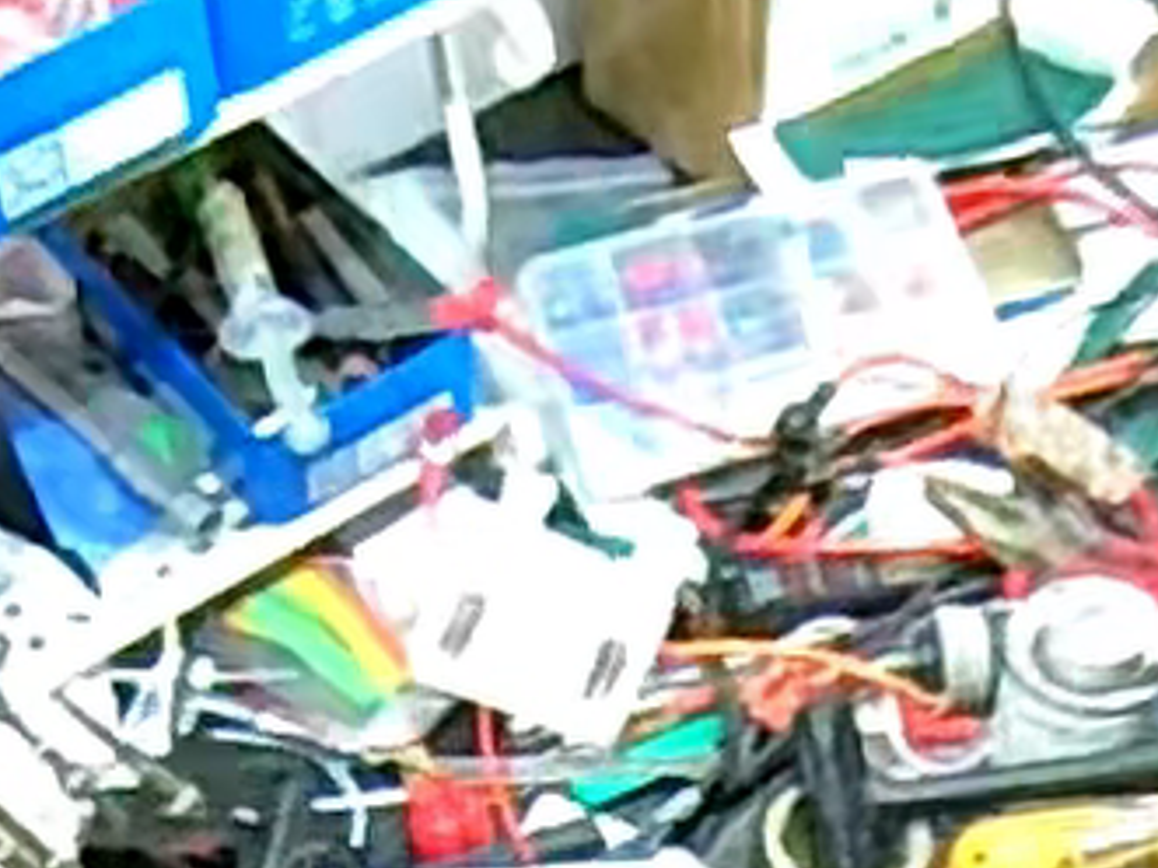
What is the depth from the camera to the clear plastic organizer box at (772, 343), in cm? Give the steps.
Edge pixels: (513, 397), (969, 249)
True size across the view: about 18.5 cm
Apparent size = sqrt((969 - 513)^2 + (397 - 249)^2) = 479 px
Focal length: about 2460 px
Distance = focal length * true size / apparent size = 2460 * 18.5 / 479 = 95.0 cm
